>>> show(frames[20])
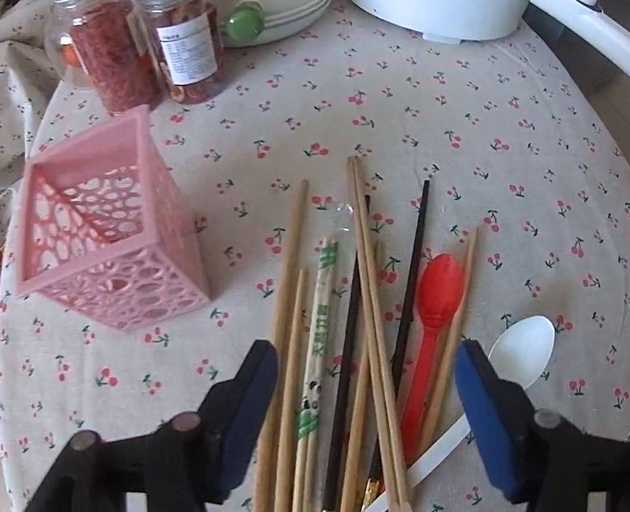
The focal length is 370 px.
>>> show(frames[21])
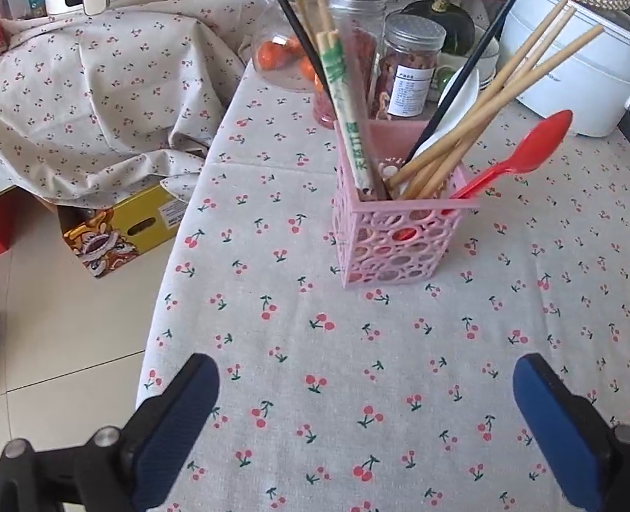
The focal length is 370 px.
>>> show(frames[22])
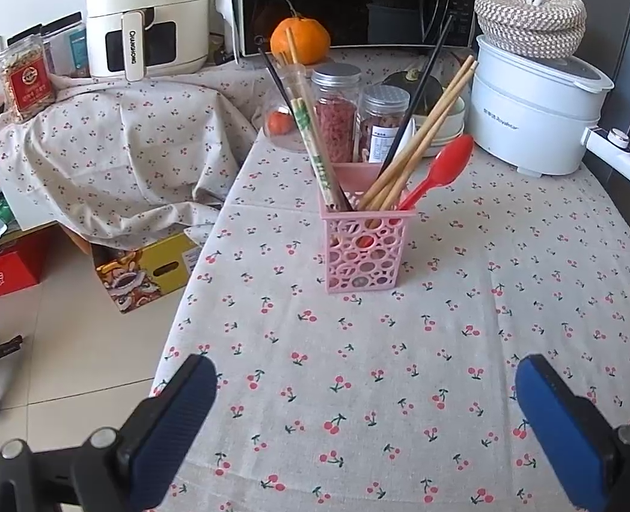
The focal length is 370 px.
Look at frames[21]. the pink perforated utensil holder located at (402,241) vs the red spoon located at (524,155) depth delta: 70 mm.
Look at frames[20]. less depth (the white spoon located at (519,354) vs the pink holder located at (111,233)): The white spoon.
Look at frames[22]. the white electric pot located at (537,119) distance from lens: 423 mm.
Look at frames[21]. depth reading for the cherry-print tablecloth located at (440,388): 229 mm.
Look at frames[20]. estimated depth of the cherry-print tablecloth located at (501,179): 253 mm.
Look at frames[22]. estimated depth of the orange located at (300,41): 429 mm.
